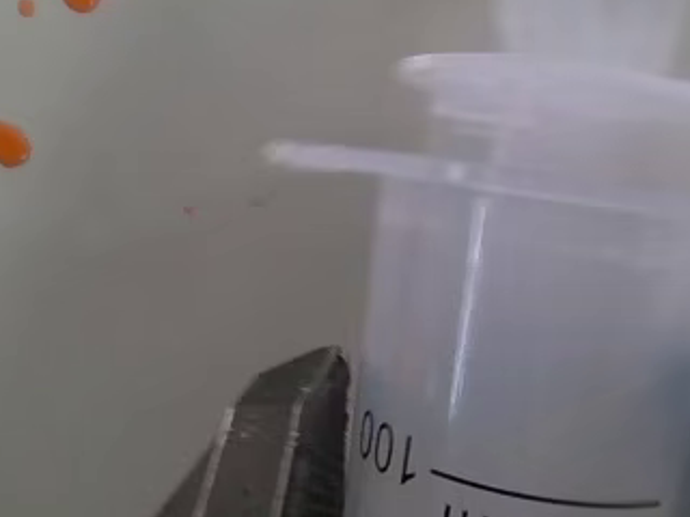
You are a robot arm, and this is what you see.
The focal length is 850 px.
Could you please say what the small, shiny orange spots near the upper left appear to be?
They appear to be drops of orange liquid on the grey surface.
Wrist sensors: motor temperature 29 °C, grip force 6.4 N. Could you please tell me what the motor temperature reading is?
29 °C
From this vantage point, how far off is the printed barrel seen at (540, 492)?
approximately 78 millimetres
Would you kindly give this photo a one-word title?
Syringe
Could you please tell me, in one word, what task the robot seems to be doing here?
Grasping
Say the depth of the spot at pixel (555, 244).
approximately 76 millimetres
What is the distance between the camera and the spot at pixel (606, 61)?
approximately 85 millimetres
